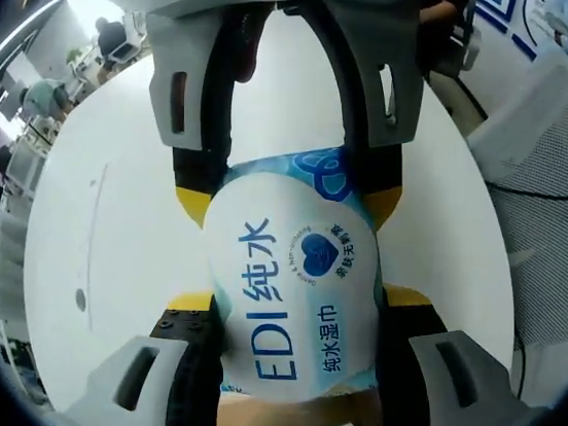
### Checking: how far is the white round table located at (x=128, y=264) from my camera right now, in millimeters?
220 millimeters

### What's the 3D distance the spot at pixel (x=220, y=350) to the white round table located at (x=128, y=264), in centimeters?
21.9 centimeters

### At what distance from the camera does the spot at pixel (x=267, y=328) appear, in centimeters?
8.2 centimeters

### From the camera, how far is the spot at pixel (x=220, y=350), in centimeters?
8.1 centimeters

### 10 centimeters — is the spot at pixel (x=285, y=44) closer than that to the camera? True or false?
False

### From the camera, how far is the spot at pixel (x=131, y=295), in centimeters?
20.6 centimeters

